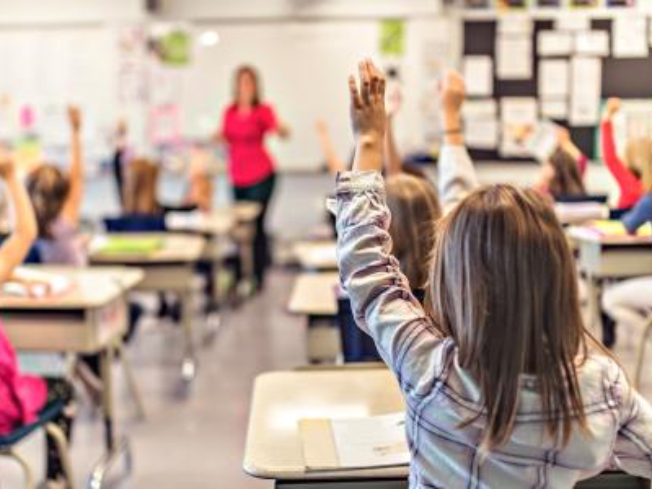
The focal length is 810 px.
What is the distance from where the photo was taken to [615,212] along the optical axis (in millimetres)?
2332

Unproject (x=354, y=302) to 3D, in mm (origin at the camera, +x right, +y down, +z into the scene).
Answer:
(42, 86, 1218)

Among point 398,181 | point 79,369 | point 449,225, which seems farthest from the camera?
point 79,369

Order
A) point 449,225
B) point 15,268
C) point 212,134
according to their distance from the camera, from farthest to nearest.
1. point 212,134
2. point 15,268
3. point 449,225

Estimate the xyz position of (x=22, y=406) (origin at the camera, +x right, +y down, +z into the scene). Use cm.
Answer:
(-86, 46, 229)

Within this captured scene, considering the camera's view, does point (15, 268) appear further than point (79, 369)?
No

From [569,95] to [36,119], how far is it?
5308mm

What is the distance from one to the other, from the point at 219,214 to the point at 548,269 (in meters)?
4.22

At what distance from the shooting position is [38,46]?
6.47m

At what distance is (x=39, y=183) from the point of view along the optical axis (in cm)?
344

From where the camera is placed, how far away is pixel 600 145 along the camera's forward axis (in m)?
2.22

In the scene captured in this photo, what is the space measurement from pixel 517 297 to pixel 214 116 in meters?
5.68

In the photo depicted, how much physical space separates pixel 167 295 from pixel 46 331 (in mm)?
2586

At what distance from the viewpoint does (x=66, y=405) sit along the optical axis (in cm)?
255

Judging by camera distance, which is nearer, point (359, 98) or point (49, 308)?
point (359, 98)

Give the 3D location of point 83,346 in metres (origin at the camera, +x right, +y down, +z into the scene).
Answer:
(-0.81, 0.34, 2.69)

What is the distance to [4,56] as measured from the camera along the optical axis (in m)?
6.49

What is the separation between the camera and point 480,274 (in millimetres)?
1083

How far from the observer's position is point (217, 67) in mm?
6457

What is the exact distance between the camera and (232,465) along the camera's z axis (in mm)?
2903

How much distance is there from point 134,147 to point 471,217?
5.76m

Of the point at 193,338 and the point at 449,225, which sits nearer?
the point at 449,225

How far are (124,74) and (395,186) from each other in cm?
481
